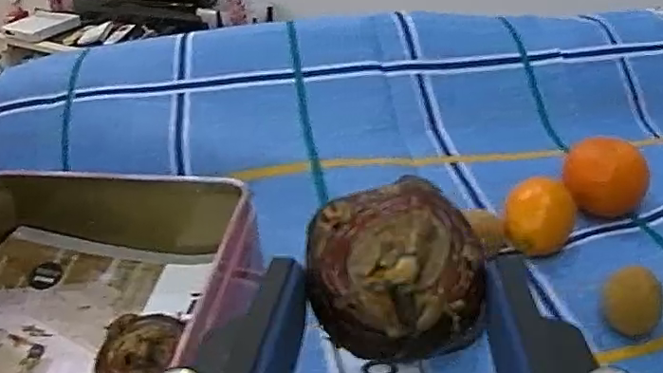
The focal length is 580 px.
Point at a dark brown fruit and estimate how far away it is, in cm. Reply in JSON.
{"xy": [392, 256], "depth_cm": 11.2}
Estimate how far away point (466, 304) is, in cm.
11.2
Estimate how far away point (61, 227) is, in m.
0.259
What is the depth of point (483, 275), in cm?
11.7
